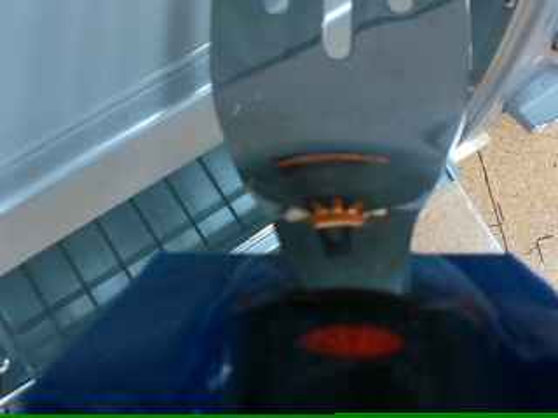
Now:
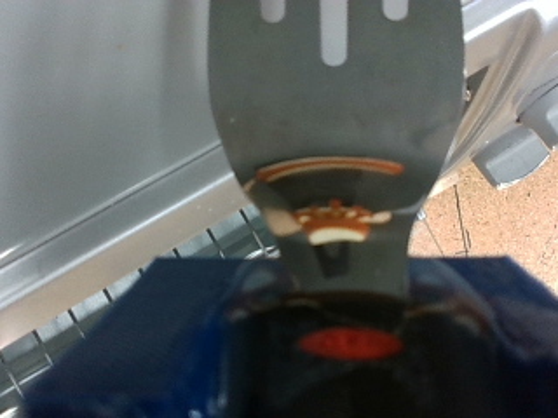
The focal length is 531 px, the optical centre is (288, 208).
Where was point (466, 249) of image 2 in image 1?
[499, 222]
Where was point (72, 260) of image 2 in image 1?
[154, 109]
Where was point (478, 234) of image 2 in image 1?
[510, 206]
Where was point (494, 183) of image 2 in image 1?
[530, 127]
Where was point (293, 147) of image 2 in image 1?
moved
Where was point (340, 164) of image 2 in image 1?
moved
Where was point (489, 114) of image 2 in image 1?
[529, 25]
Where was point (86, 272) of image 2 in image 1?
[166, 129]
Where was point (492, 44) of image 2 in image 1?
out of view
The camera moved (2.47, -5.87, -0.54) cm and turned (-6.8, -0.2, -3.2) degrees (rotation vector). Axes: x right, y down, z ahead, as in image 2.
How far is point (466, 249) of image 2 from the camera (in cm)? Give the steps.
Same point in image 1: (499, 222)
Lens distortion: small
Corrected for the turn = (499, 222) rotated by (6.8, 0.2, 3.2) degrees = (502, 171)
Parallax in y = 171 - 249 = -78 px
Pixels from centre = 171 - 208 = -37 px
Depth = (focal length * move down - pixels from centre * move ahead) / parallax = (531 * (-5.87) - (-37) * (-0.54)) / (-78) = (-3116.97 - 19.98) / (-78) = -3136.95 / (-78) = 40.2 cm
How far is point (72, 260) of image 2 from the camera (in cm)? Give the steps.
Same point in image 1: (154, 109)
Lens distortion: small
Corrected for the turn = (154, 109) rotated by (6.8, 0.2, 3.2) degrees = (160, 35)
Parallax in y = 35 - 260 = -225 px
Pixels from centre = 35 - 208 = -173 px
Depth = (focal length * move down - pixels from centre * move ahead) / parallax = (531 * (-5.87) - (-173) * (-0.54)) / (-225) = (-3116.97 - 93.42) / (-225) = -3210.39 / (-225) = 14.3 cm
